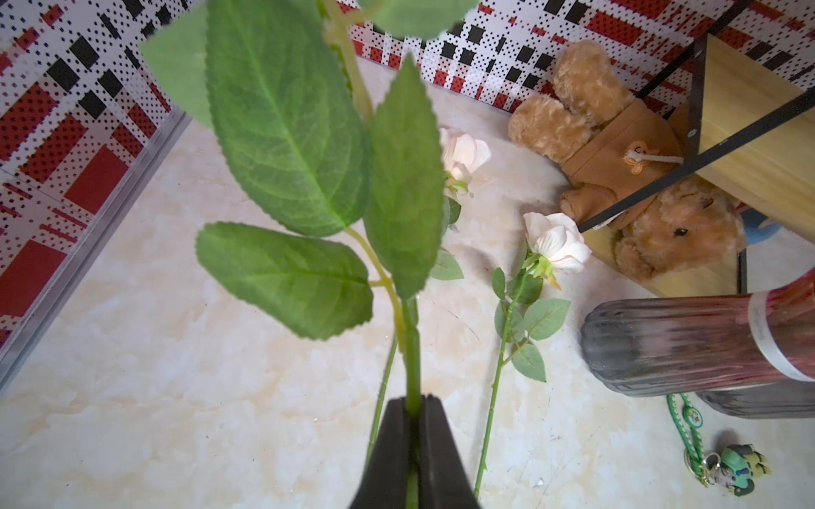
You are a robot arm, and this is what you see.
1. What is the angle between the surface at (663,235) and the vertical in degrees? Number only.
16
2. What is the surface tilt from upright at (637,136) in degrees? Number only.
64
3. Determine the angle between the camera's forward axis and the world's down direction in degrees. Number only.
23
